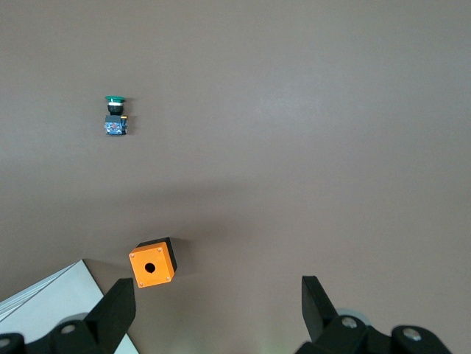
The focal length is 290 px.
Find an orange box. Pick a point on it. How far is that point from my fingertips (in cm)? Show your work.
Where the fingertips would meet: pixel (218, 282), depth ≈ 16.4 cm
Orange box: pixel (152, 258), depth ≈ 58.6 cm
Forward = object depth - fingertip depth = 58.6 - 16.4 = 42.2 cm
Right of the fingertips ≈ -16.4 cm
Down from the fingertips ≈ 10.6 cm
Total distance = sqrt(forward^2 + right^2 + down^2) = sqrt(42.2^2 + (-16.4)^2 + 10.6^2) = 46.5 cm
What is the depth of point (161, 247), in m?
0.586
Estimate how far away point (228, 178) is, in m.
0.622
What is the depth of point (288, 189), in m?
0.621
